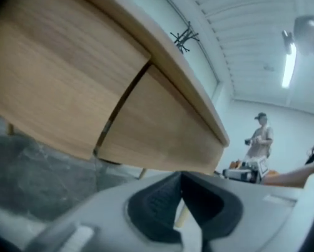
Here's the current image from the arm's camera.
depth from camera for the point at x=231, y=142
2.27 m
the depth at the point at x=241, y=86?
2.13 m
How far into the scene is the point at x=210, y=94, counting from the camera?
2.19 m
